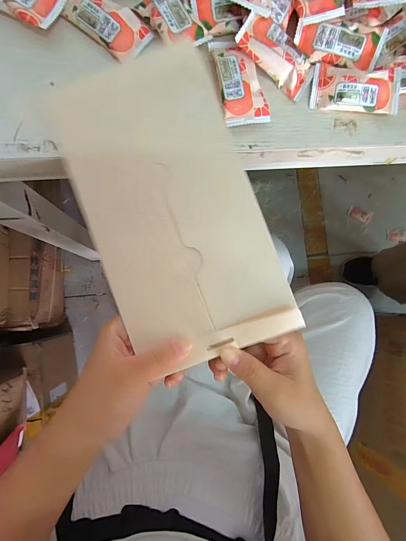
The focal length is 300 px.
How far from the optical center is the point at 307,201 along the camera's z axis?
103.1 centimetres

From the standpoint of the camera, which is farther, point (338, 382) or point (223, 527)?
point (338, 382)

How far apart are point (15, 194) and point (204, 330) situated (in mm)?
328

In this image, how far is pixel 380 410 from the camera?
1.880 feet

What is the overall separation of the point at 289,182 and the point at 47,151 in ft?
3.003

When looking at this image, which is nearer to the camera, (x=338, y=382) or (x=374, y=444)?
(x=338, y=382)

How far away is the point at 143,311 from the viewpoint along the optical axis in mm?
230

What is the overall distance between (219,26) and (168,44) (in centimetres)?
5.3

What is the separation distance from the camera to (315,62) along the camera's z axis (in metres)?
0.270

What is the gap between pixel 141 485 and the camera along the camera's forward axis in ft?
1.072

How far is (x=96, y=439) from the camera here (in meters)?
0.220

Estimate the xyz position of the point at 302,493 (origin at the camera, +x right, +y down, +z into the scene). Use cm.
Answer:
(9.3, 20.9, 28.3)

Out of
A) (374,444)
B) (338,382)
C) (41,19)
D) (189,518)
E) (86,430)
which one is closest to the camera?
(86,430)

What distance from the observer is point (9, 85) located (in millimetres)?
246

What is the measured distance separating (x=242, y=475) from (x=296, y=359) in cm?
20.1

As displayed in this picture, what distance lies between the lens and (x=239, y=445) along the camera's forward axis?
1.194 ft

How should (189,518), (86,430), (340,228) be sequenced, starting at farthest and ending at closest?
(340,228) → (189,518) → (86,430)

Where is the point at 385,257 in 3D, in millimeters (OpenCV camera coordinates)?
(550, -38, 911)

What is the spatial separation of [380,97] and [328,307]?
0.937ft

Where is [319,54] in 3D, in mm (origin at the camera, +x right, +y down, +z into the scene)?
(103, -191, 268)

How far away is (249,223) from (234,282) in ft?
0.149

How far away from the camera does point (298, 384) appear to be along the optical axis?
0.753ft

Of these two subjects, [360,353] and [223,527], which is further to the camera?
[360,353]
